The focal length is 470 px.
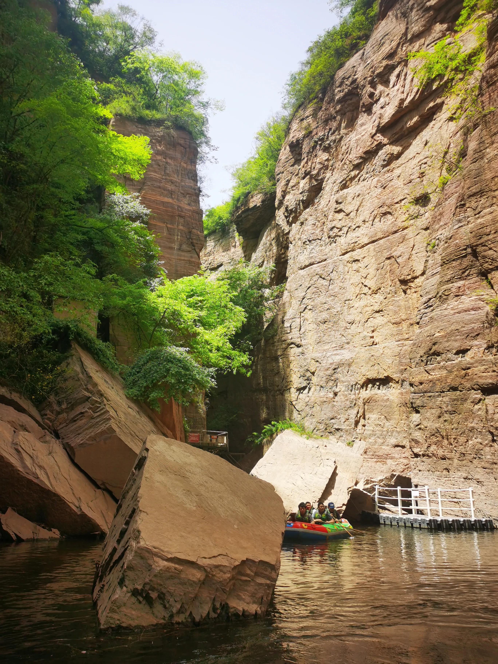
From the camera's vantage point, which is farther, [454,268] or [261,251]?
[261,251]

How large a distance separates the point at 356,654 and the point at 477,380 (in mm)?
13122

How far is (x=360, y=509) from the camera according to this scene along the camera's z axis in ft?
59.6

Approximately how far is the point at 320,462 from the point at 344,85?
2011cm

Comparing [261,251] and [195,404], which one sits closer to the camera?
[195,404]

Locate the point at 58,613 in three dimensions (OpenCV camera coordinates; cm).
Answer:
(-190, 280, 469)

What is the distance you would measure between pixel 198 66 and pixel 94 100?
1155 cm

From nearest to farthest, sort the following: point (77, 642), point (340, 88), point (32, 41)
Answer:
point (77, 642), point (32, 41), point (340, 88)

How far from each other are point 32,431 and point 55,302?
223 inches

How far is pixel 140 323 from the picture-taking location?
21391mm

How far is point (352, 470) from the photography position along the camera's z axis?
1722 centimetres

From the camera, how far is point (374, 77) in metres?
23.4

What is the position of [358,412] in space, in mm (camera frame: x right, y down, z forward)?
(4878, 3576, 20938)

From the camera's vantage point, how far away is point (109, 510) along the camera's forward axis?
1132 cm

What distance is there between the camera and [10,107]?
54.3 ft

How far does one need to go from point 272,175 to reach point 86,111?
1718 centimetres

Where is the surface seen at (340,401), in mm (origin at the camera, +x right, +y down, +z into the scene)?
(4241, 3258, 21953)

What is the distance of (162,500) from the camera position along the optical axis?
14.6ft

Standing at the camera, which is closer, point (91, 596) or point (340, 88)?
point (91, 596)

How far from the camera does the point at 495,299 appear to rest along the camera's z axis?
15.2m

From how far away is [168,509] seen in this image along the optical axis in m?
4.36

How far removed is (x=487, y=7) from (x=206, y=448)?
23030mm

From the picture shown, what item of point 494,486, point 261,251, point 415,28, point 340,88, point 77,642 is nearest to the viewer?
point 77,642
